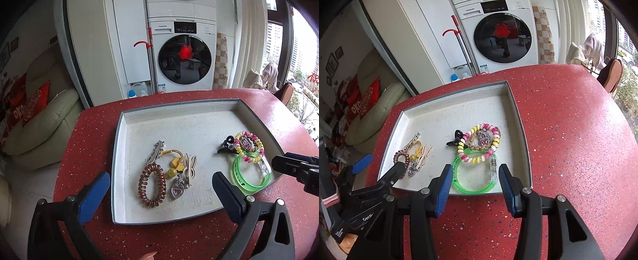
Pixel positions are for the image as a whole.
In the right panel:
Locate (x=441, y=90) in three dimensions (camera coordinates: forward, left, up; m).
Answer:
(0.360, 0.106, 0.145)

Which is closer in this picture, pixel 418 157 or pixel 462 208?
pixel 462 208

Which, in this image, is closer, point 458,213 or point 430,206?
point 430,206

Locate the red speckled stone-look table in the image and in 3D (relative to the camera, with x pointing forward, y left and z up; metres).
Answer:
(568, 130), at (0.172, -0.166, 0.011)

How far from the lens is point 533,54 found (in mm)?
849

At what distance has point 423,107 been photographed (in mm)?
295

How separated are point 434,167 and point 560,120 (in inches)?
9.79

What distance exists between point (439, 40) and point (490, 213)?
1.213m

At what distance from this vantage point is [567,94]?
21.1 centimetres

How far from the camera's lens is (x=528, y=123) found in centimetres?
20.5

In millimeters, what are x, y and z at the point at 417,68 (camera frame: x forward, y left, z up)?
(757, 434, 514)

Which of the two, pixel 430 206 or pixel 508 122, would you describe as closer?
pixel 430 206

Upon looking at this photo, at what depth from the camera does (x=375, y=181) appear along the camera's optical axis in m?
0.247

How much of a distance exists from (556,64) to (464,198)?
1.440 ft

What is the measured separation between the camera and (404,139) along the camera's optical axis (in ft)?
0.928

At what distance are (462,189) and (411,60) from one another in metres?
0.941

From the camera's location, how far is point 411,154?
24.4 cm

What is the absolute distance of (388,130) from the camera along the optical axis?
0.351 metres
